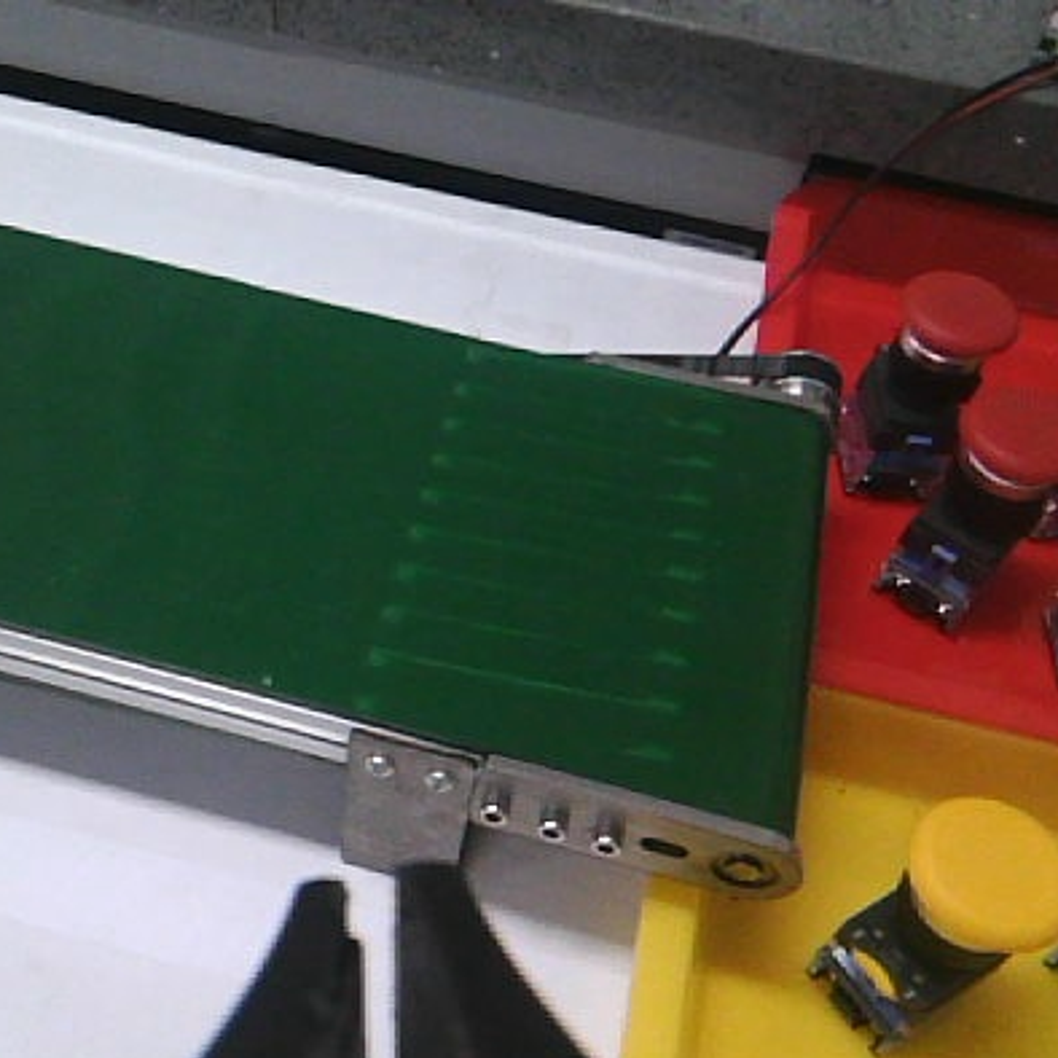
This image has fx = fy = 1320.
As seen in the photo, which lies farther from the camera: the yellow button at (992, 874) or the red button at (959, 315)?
The more distant is the red button.

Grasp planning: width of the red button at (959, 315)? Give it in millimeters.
My estimate is 34 millimeters.

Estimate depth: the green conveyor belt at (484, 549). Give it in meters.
The green conveyor belt at (484, 549) sits about 0.365 meters away.

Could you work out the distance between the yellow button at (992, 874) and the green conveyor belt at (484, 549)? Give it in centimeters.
I get 14.7 centimeters.

